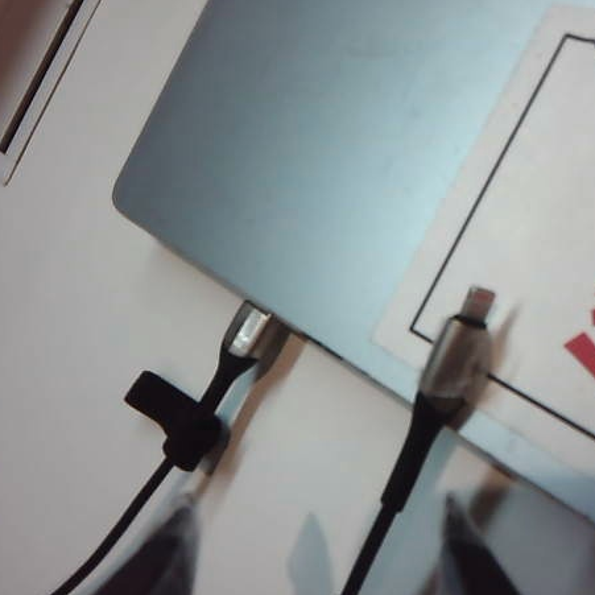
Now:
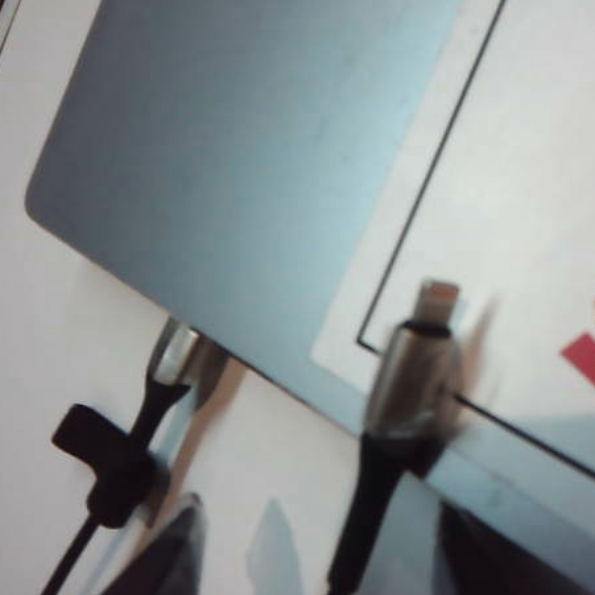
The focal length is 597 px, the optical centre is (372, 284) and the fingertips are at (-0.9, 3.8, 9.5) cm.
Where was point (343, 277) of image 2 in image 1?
[401, 280]
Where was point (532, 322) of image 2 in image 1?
[545, 322]
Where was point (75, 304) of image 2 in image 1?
[145, 284]
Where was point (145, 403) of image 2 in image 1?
[219, 370]
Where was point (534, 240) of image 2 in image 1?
[550, 264]
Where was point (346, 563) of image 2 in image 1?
[398, 482]
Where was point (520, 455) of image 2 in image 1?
[530, 416]
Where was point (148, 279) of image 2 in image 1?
[231, 268]
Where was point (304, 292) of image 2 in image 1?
[368, 289]
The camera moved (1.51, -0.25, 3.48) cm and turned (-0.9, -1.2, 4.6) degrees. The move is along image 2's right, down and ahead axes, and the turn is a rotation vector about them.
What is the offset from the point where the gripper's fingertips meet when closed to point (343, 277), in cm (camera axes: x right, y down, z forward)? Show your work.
Match in image 1: (401, 280)
Lens distortion: small
Corrected for the turn = (401, 280) rotated by (0.9, 1.2, -4.6) degrees = (413, 268)
Shift in x = 413 - 343 = 70 px
Pixels from centre = 413 - 372 = 41 px
Depth = (focal length * move right - pixels from centre * move ahead) / shift = (597 * 1.51 - 41 * 3.48) / 70 = (901.47 - 142.68) / 70 = 758.79 / 70 = 10.8 cm
Right of the camera = (x - centre x) * depth / focal length = (343 - 372) * 10.8 / 597 = -0.5 cm
Down from the camera = (y - centre y) * depth / focal length = (277 - 284) * 10.8 / 597 = -0.1 cm
From the fingertips = (right, down, depth) - fingertips = (-0.5, -0.1, 10.8) - (-0.9, 3.8, 9.5) = (0.4, -3.9, 1.3) cm
If I closed now, would that point be between the fingertips? no
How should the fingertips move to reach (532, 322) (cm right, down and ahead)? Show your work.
Match in image 1: (545, 322)
Lens distortion: small
Corrected for the turn = (545, 322) rotated by (0.9, 1.2, -4.6) degrees = (561, 298)
Shift in x = 561 - 532 = 29 px
Pixels from centre = 561 - 372 = 189 px
Depth = (focal length * move right - pixels from centre * move ahead) / shift = (597 * 1.51 - 189 * 3.48) / 29 = (901.47 - 657.72) / 29 = 243.75 / 29 = 8.4 cm
Right of the camera = (x - centre x) * depth / focal length = (532 - 372) * 8.4 / 597 = 2.3 cm
Down from the camera = (y - centre y) * depth / focal length = (322 - 284) * 8.4 / 597 = 0.5 cm
From the fingertips = (right, down, depth) - fingertips = (2.3, 0.5, 8.4) - (-0.9, 3.8, 9.5) = (3.2, -3.3, -1.1) cm
If I closed now, would that point be between the fingertips? no
